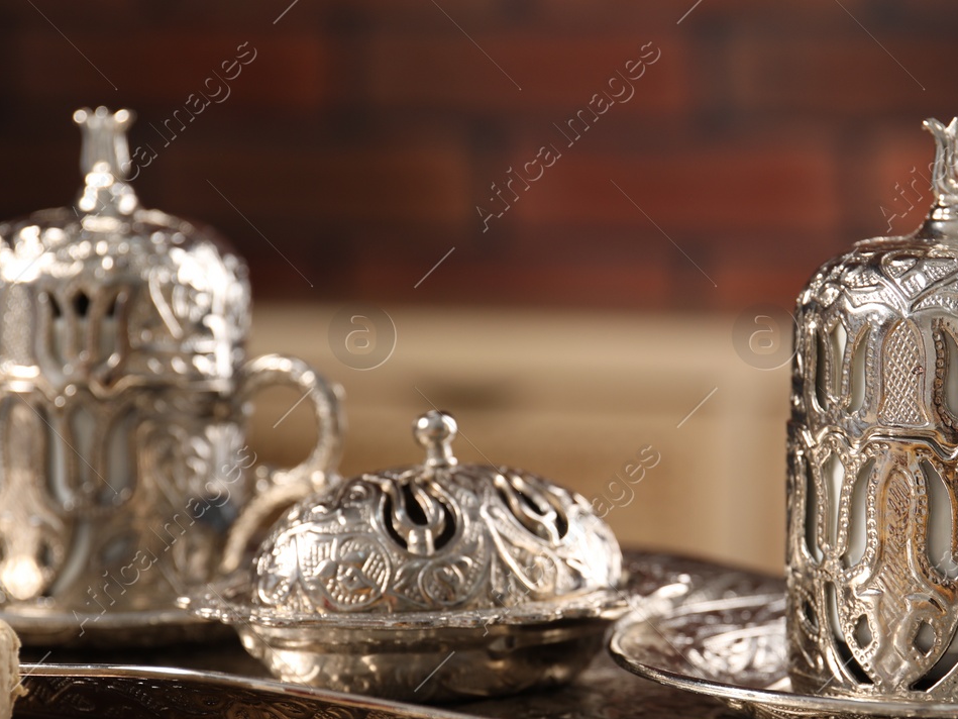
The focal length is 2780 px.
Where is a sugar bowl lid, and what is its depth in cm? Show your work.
Position in the image: (439, 548)
Endpoints: (257, 554), (617, 541)
Size in pixels = sqrt((617 - 257)**2 + (554 - 541)**2) = 360 px
Real size ~ 7.1 cm
Depth = focal length * real size / size in pixels = 2780 * 7.1 / 360 = 54.8 cm
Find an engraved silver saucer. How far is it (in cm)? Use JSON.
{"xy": [760, 679], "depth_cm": 55.6}
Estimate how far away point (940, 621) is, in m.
0.52
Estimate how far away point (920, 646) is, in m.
0.52
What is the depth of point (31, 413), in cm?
61.9
